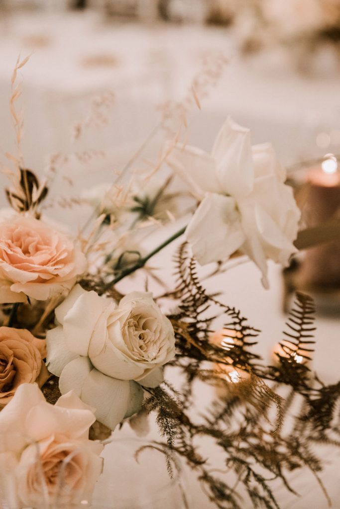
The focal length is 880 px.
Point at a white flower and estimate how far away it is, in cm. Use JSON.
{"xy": [239, 200], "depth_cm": 62.5}
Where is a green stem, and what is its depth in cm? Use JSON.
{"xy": [145, 258], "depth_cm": 65.4}
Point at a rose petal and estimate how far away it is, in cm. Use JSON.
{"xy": [234, 160], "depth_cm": 61.9}
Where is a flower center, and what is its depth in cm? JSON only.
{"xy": [142, 338], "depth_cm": 56.6}
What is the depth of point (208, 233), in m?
0.607
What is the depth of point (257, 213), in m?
0.611
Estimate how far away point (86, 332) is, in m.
0.559
